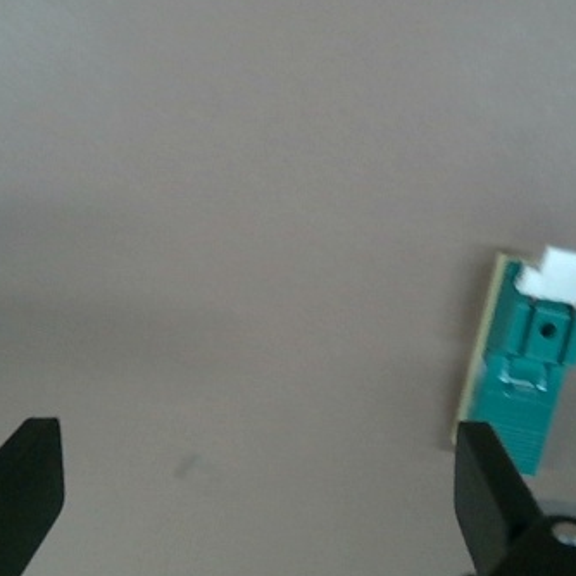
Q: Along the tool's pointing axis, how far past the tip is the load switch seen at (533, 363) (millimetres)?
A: About 205 millimetres, forward only.
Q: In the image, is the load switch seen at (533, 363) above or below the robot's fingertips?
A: The load switch seen at (533, 363) appears above the robot's fingertips in the image.
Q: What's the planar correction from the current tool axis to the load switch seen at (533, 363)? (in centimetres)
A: The gripper should go 14.0 centimetres to the right and 4.4 centimetres down.
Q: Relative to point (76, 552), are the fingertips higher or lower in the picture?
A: The fingertips are higher in the picture.
